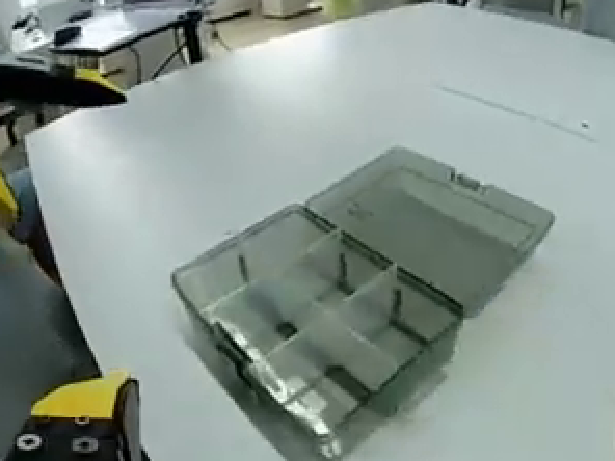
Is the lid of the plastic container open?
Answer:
Yes, the lid of the plastic container is open.
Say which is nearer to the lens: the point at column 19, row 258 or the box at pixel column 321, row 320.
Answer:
the box at pixel column 321, row 320
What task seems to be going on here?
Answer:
Handling a compartment box
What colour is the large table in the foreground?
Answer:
The large table is white.
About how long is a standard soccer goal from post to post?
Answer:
A standard full-size soccer goal is about 7.3 metres wide between the posts.
